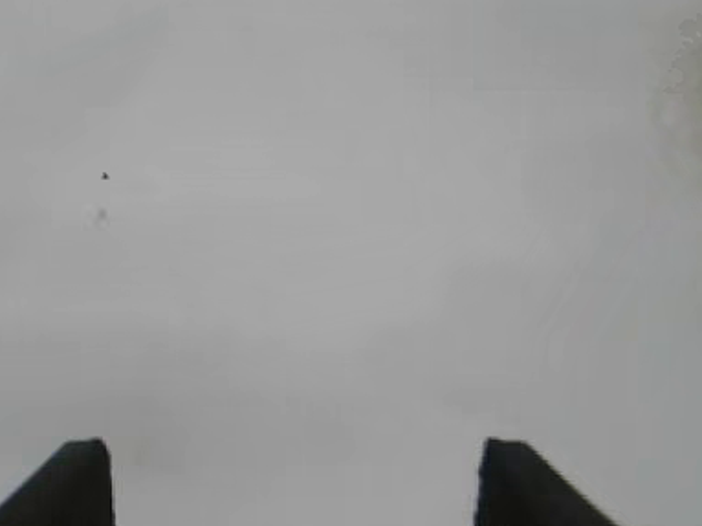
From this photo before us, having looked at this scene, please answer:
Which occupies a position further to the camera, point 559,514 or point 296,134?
point 296,134

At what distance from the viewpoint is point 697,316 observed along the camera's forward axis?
35.8cm

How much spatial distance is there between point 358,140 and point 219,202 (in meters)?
0.064

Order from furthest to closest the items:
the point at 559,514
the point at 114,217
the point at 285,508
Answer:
1. the point at 114,217
2. the point at 285,508
3. the point at 559,514

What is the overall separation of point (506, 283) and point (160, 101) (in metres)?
0.158

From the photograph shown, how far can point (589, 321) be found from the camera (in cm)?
35.3

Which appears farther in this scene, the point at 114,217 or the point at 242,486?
the point at 114,217

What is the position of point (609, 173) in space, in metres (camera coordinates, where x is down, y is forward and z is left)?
(-0.036, 0.389, -0.103)

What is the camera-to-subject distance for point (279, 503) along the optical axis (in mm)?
307

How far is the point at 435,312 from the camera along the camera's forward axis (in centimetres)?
34.9

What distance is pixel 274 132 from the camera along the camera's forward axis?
38.5cm

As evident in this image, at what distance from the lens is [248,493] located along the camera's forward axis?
12.11 inches

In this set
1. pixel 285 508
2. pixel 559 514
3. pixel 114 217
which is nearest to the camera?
pixel 559 514

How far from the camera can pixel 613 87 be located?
1.356ft

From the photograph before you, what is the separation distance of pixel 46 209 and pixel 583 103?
0.224 m

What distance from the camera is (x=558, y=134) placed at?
398mm

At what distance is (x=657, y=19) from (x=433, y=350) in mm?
200

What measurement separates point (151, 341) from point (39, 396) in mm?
42

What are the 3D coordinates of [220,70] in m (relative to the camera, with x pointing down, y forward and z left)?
(-0.081, 0.399, 0.055)

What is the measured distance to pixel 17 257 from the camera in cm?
34.5

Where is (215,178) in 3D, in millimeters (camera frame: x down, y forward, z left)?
(-33, 371, 53)

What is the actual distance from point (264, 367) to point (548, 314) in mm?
107

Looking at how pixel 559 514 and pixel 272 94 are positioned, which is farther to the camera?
pixel 272 94
